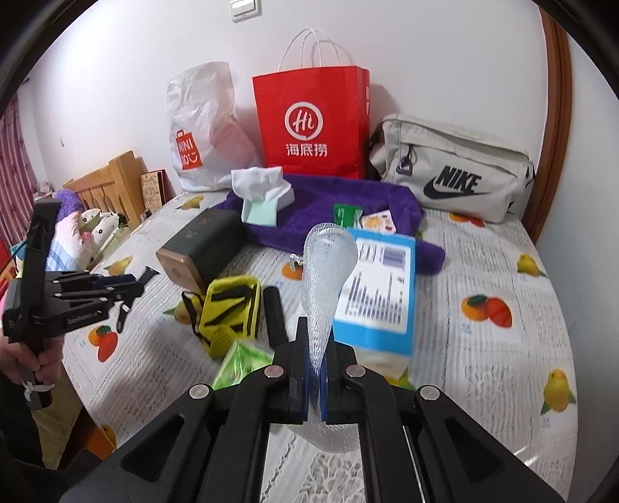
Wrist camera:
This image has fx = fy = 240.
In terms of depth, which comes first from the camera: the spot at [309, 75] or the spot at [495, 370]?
the spot at [495, 370]
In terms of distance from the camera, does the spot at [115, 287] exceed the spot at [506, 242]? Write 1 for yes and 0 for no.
0
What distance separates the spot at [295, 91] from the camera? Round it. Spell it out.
fifteen inches
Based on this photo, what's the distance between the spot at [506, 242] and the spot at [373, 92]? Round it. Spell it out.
seventeen inches
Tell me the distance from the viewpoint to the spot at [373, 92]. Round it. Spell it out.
seventeen inches
